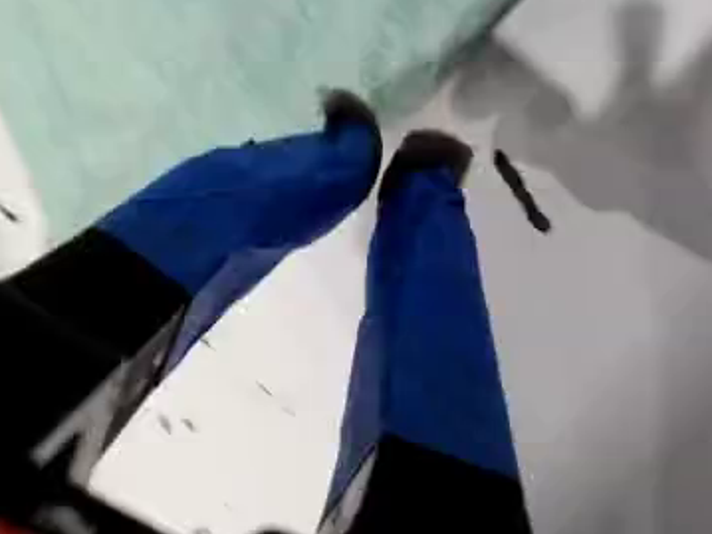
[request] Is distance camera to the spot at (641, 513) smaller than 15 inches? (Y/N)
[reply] Y
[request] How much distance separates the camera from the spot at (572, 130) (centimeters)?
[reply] 17.1 centimeters
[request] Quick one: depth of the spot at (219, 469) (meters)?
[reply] 0.252 meters
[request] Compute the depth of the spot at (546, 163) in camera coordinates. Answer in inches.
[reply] 6.9 inches
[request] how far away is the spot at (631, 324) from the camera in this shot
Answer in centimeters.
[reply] 17.2 centimeters
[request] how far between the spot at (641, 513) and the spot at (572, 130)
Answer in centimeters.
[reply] 7.1 centimeters
